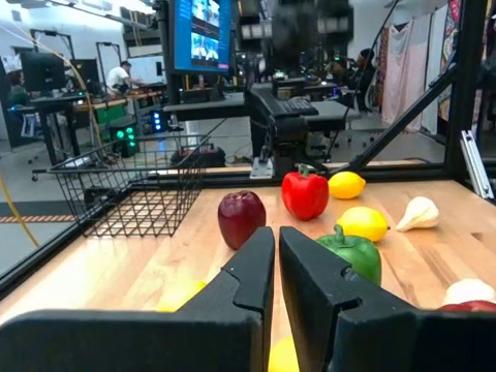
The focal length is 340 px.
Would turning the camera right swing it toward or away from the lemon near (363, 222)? Toward
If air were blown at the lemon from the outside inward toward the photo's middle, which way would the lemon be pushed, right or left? Left
